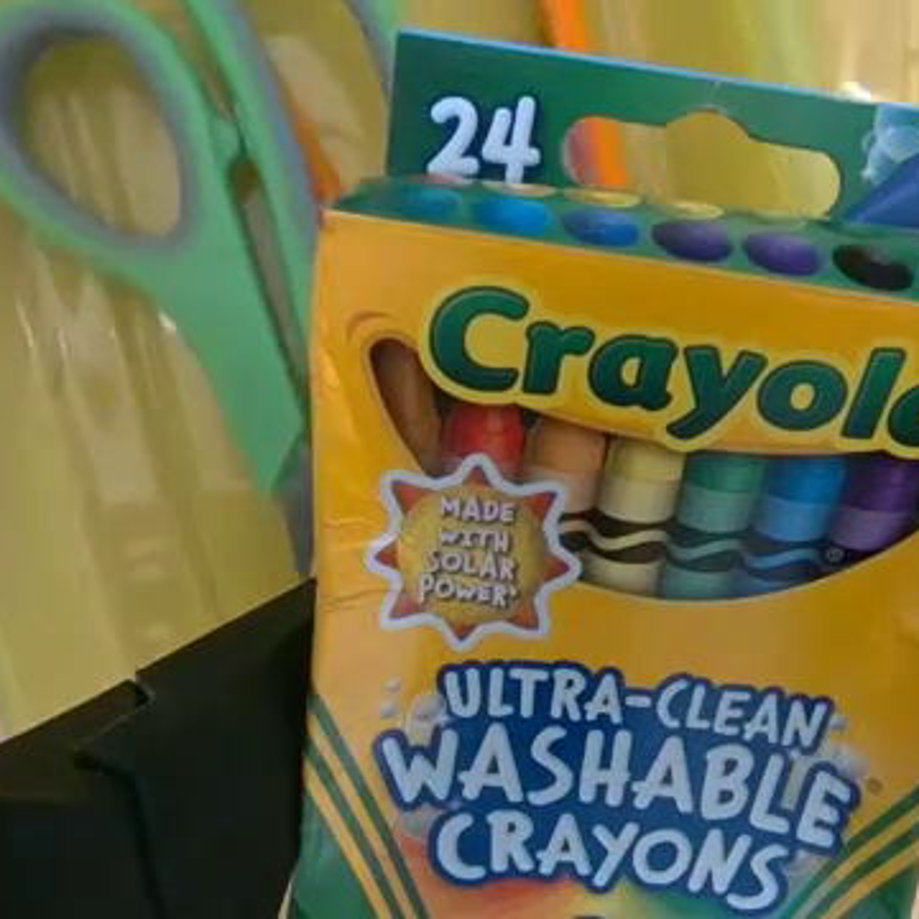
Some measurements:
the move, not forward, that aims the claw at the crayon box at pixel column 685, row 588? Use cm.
0.3 cm to the right; 1.9 cm up.
